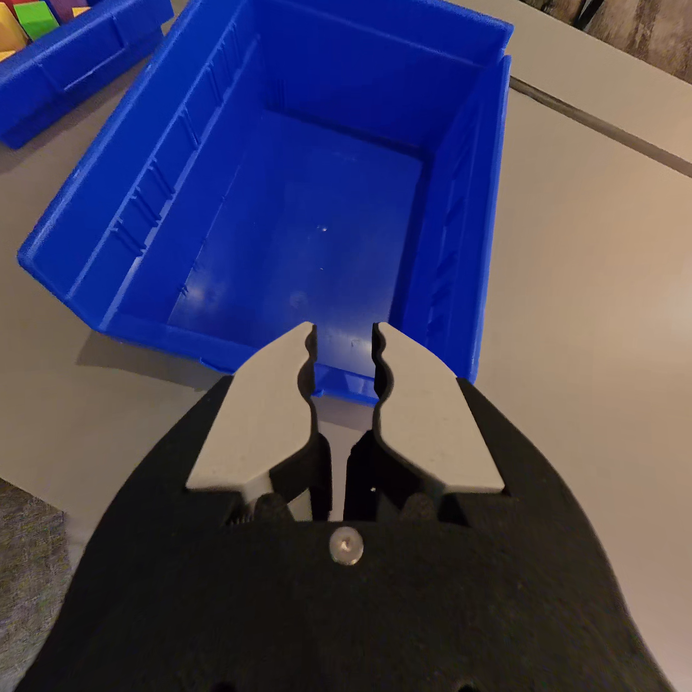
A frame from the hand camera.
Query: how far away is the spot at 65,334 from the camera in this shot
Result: 0.216 m.
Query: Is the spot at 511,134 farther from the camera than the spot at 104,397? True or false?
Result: True.
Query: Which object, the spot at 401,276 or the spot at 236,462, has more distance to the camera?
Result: The spot at 401,276.
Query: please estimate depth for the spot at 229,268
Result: 0.244 m.
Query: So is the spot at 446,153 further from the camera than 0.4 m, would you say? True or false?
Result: False.
